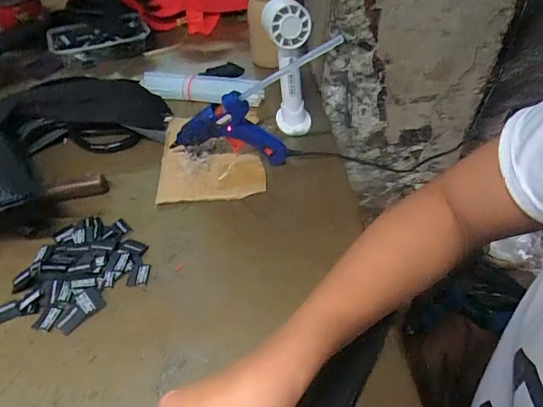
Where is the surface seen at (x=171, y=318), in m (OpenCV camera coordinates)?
(-0.091, 0.104, 0.371)

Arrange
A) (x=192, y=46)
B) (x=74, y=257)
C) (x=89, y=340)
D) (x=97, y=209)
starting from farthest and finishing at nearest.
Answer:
(x=192, y=46) → (x=97, y=209) → (x=74, y=257) → (x=89, y=340)

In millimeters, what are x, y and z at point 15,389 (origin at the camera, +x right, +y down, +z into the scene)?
(-207, 151, 332)

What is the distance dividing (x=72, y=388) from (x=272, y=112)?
0.431 meters

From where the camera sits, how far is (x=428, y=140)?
608 mm

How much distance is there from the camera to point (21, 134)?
0.539 metres

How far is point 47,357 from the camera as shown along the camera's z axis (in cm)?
35.2

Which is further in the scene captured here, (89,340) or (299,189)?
(299,189)

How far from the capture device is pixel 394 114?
1.855 feet

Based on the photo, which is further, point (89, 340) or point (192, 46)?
point (192, 46)

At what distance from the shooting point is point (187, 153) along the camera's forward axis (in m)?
0.528

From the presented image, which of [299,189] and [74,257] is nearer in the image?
[74,257]

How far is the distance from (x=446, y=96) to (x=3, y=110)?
579 mm

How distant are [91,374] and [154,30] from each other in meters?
0.703

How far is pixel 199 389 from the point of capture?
0.838ft

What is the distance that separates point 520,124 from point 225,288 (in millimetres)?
282

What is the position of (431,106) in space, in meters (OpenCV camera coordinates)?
(0.221, -0.133, 0.561)

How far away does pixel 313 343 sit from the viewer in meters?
0.266

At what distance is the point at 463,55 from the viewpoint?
0.510 meters

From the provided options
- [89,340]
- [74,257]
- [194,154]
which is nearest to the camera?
[89,340]

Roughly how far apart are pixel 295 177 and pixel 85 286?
254 millimetres

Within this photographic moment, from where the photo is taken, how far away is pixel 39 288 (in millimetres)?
390

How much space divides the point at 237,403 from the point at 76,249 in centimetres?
26.3
